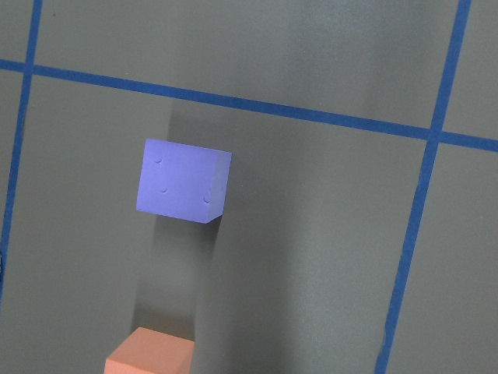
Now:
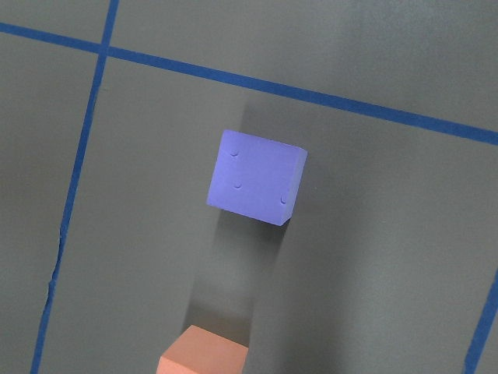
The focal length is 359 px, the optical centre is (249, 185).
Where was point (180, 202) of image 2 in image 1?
[117, 210]
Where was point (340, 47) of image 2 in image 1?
[252, 55]
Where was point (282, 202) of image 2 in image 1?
[206, 201]
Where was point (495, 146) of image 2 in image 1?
[392, 136]
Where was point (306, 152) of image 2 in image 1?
[230, 154]
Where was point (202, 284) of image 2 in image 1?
[145, 286]
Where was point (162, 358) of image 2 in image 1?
[108, 360]
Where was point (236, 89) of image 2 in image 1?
[161, 100]
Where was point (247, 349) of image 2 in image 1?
[194, 343]
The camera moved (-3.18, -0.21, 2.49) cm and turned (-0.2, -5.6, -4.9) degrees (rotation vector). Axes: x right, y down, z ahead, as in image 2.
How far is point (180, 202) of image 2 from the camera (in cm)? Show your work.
In image 1: (117, 210)
Lens distortion: small
Corrected for the turn = (117, 210) rotated by (0.2, 5.6, 4.9) degrees = (154, 198)
Disparity in x = 154 − 180 = -26 px
Pixels from centre = 154 − 249 = -95 px
Depth = (focal length × move right − pixels from centre × move ahead) ÷ disparity = (359 × (-3.18) − (-95) × 2.49) ÷ (-26) = (-1141.62 − (-236.55)) ÷ (-26) = -905.07 ÷ (-26) = 34.8 cm
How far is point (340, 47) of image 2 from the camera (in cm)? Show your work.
In image 1: (252, 55)
Lens distortion: small
Corrected for the turn = (252, 55) rotated by (0.2, 5.6, 4.9) degrees = (298, 55)
Disparity in x = 298 − 340 = -42 px
Pixels from centre = 298 − 249 = 49 px
Depth = (focal length × move right − pixels from centre × move ahead) ÷ disparity = (359 × (-3.18) − 49 × 2.49) ÷ (-42) = (-1141.62 − 122.01) ÷ (-42) = -1263.63 ÷ (-42) = 30.1 cm
